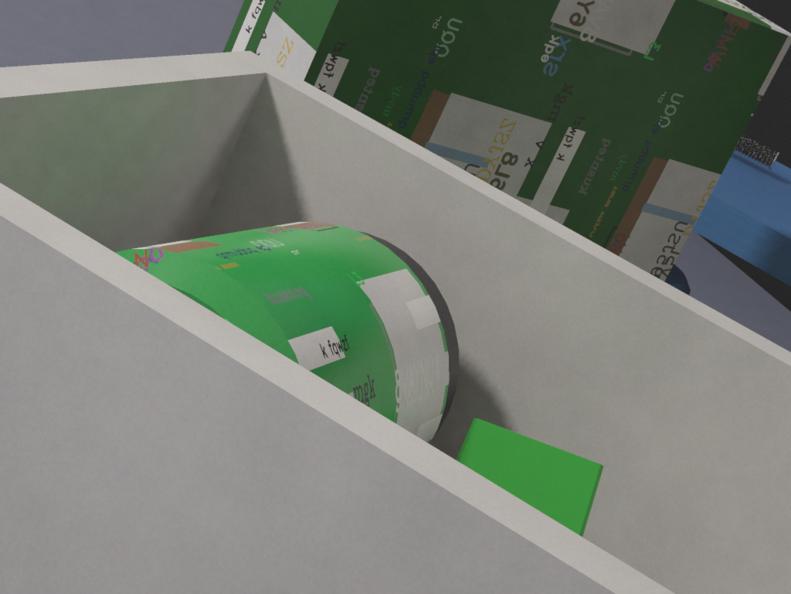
The z-distance from the camera to pixel (663, 583) is 0.473 m.
A string stretched from pixel (663, 583) to pixel (274, 389) would measure 0.211 m.
From pixel (330, 570) to pixel (671, 281) it is 0.534 m.
The distance between the lens and pixel (330, 570) is 0.298 m.
Relative to the camera, pixel (671, 281) is deeper than pixel (43, 452) by 0.493 m.
Of pixel (220, 240) and pixel (274, 389), the lower depth value goes to pixel (274, 389).
The camera depth at pixel (511, 483) is 0.426 m.
